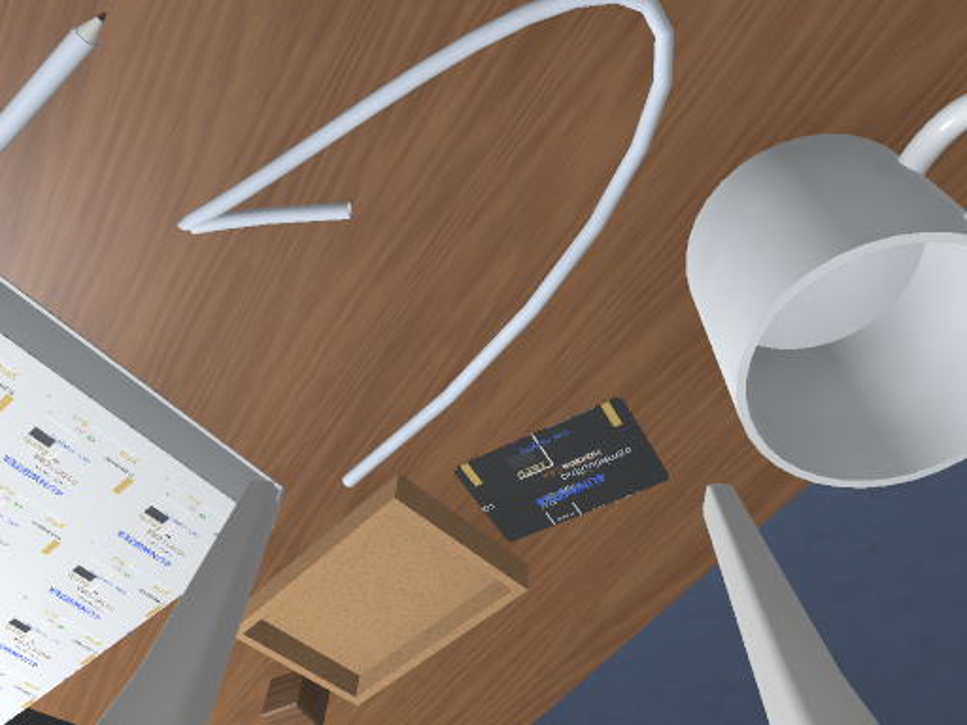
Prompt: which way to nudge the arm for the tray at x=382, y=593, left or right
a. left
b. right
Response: a.

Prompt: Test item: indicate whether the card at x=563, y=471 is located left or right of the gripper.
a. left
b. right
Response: b.

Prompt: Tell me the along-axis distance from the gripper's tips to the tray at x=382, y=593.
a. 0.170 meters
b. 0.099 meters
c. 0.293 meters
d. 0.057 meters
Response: a.

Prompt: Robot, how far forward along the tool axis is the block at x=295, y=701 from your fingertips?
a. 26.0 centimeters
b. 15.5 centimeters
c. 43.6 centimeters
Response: b.

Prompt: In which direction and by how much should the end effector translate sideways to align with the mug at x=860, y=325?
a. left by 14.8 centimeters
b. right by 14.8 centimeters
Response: b.

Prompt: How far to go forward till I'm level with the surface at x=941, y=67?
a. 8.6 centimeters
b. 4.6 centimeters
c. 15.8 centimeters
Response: c.

